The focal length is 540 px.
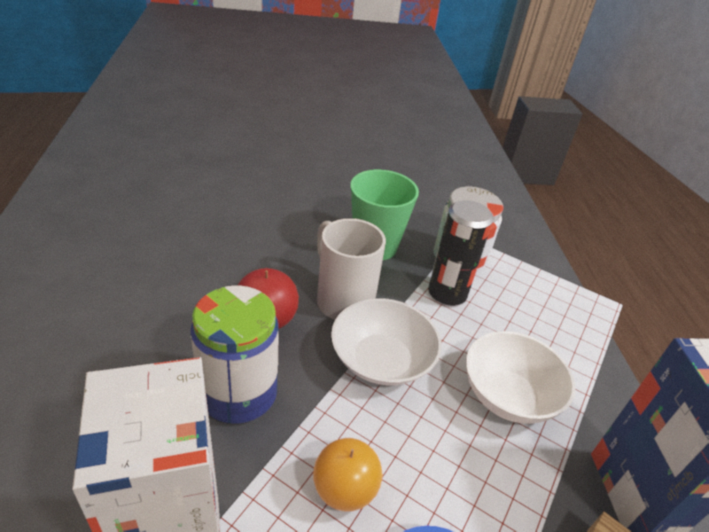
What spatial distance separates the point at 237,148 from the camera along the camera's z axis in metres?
0.956

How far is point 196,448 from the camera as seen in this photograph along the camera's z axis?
12.14 inches

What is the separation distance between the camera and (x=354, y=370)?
56.4cm

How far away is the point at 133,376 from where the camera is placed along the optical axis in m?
0.340

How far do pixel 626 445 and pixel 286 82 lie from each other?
0.981 meters

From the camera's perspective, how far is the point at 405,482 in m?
0.513

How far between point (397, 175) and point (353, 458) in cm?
41.3

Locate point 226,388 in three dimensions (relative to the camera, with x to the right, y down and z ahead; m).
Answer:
(-0.118, 0.113, 0.501)

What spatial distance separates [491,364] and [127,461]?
0.429 metres

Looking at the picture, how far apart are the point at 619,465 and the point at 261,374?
346 millimetres

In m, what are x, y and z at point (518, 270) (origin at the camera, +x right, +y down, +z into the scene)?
(0.234, 0.007, 0.775)

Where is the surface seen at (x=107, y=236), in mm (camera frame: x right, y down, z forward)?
(-336, -40, 741)

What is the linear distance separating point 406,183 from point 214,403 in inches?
15.43

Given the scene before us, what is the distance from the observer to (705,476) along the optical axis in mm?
406

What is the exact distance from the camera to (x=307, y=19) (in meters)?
1.545

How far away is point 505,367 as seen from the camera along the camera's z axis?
62.6cm

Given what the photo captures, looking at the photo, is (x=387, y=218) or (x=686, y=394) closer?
(x=686, y=394)

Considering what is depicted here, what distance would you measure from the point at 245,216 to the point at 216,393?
356 mm

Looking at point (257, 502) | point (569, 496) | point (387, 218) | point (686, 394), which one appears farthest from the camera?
point (387, 218)

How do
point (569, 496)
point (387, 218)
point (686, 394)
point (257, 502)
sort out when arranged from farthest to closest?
point (387, 218) > point (569, 496) > point (257, 502) > point (686, 394)

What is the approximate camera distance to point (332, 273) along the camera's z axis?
62.4cm

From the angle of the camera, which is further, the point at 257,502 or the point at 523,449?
the point at 523,449
